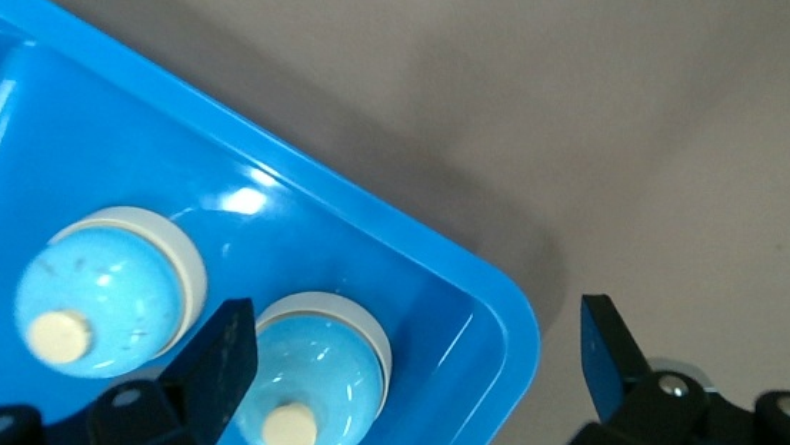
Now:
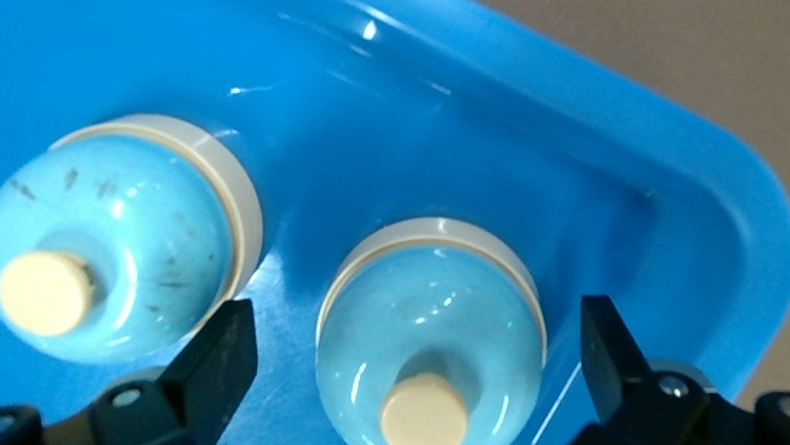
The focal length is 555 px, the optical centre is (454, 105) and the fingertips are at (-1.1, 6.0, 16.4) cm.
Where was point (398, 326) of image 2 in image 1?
[284, 369]
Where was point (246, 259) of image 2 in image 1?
[192, 313]
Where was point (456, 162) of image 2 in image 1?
[339, 257]
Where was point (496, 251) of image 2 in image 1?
[358, 320]
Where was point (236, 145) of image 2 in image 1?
[190, 232]
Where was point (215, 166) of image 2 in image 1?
[174, 250]
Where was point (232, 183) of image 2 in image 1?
[186, 261]
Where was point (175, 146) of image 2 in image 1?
[148, 238]
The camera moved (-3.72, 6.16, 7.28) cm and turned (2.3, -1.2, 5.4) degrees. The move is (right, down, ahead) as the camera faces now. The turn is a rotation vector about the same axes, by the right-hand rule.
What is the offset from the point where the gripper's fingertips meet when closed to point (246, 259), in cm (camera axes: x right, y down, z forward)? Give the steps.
In image 1: (192, 313)
Lens distortion: small
Without the rotation = (192, 313) rotated by (-2.3, 1.2, -5.4) degrees = (224, 360)
Parallax in y = 360 - 259 = 101 px
Pixels from centre = 360 - 105 = 255 px
Depth = (focal length * move down - pixels from centre * move ahead) / parallax = (555 * 6.16 - 255 * 7.28) / 101 = (3418.8 - 1856.4) / 101 = 1562.4 / 101 = 15.5 cm
Right of the camera = (x - centre x) * depth / focal length = (246 - 454) * 15.5 / 555 = -5.8 cm
Down from the camera = (y - centre y) * depth / focal length = (259 - 105) * 15.5 / 555 = 4.3 cm
From the fingertips = (right, down, depth) - fingertips = (-5.8, 4.3, 15.5) - (-1.1, 6.0, 16.4) = (-4.7, -1.7, -0.9) cm
Between the fingers? no
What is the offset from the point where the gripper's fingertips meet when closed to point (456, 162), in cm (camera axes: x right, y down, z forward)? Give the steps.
In image 1: (339, 257)
Lens distortion: small
Without the rotation = (339, 257) rotated by (-2.3, 1.2, -5.4) degrees = (366, 290)
Parallax in y = 290 - 162 = 128 px
Pixels from centre = 290 - 105 = 185 px
Depth = (focal length * move down - pixels from centre * move ahead) / parallax = (555 * 6.16 - 185 * 7.28) / 128 = (3418.8 - 1346.8) / 128 = 2072 / 128 = 16.2 cm
Right of the camera = (x - centre x) * depth / focal length = (456 - 454) * 16.2 / 555 = 0.1 cm
Down from the camera = (y - centre y) * depth / focal length = (162 - 105) * 16.2 / 555 = 1.7 cm
From the fingertips = (right, down, depth) - fingertips = (0.1, 1.7, 16.2) - (-1.1, 6.0, 16.4) = (1.2, -4.3, -0.2) cm
Between the fingers? no
